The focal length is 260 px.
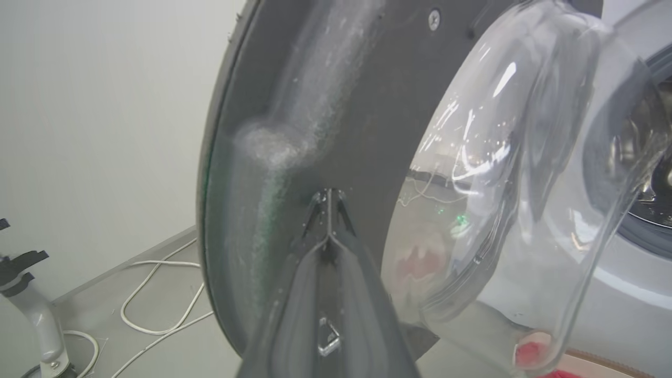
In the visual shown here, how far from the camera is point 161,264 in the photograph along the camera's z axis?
0.862 metres

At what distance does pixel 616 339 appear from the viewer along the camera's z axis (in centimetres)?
43.5

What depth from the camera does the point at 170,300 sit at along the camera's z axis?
72.7 cm

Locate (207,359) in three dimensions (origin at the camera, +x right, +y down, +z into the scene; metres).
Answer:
(-0.287, 0.404, 0.572)

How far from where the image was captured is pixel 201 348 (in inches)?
23.46

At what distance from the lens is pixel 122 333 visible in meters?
0.649

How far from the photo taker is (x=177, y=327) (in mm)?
649

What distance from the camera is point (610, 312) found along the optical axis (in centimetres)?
42.6

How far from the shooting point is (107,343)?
2.046 feet

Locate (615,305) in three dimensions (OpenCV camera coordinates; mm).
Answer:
(485, 216, 417)

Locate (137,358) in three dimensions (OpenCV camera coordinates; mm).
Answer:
(-464, 420, 587)

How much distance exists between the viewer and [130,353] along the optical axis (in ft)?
1.969
